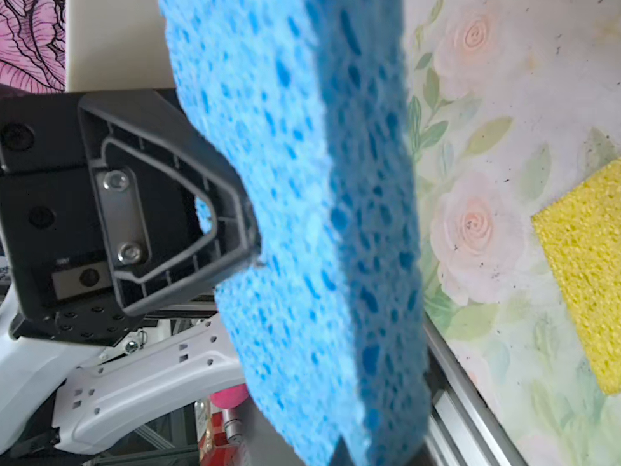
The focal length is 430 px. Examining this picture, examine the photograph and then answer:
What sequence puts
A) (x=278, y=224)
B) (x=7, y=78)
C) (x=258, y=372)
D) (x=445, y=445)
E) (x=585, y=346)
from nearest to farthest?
1. (x=278, y=224)
2. (x=258, y=372)
3. (x=585, y=346)
4. (x=445, y=445)
5. (x=7, y=78)

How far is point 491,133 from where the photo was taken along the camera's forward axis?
36.0cm

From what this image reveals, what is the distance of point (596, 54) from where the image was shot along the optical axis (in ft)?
0.910

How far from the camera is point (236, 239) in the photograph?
0.305ft

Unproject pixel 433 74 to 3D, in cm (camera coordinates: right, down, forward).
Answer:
(13.5, -16.0, 44.0)

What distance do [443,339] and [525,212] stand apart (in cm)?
13.8

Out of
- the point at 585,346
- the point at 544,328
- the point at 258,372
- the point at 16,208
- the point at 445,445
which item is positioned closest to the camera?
the point at 258,372

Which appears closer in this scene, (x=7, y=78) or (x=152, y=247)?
(x=152, y=247)

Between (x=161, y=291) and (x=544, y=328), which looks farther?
(x=544, y=328)

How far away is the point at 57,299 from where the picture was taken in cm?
15.6

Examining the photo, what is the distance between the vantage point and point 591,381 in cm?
26.5

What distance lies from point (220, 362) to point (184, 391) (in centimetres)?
4.4

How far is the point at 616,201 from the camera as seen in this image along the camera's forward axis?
9.63 inches

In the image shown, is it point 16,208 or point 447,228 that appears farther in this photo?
point 447,228

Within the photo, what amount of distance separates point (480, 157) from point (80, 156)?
323 mm

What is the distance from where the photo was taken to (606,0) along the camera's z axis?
0.895 feet

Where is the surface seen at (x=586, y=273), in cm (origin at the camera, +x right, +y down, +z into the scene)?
(18.3, 2.6, 25.9)

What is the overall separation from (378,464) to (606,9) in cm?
34.2

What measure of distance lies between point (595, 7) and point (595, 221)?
15.4cm

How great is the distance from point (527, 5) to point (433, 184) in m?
0.175

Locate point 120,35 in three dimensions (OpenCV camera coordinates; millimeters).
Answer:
(-61, -61, 149)

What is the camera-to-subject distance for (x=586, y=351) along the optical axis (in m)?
0.255

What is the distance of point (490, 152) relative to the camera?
0.360 metres
